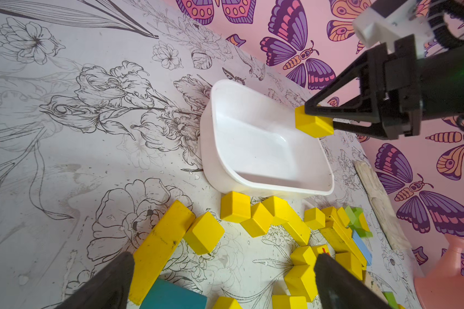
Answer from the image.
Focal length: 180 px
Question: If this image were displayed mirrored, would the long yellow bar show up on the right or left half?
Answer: right

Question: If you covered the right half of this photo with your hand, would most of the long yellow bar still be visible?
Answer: yes

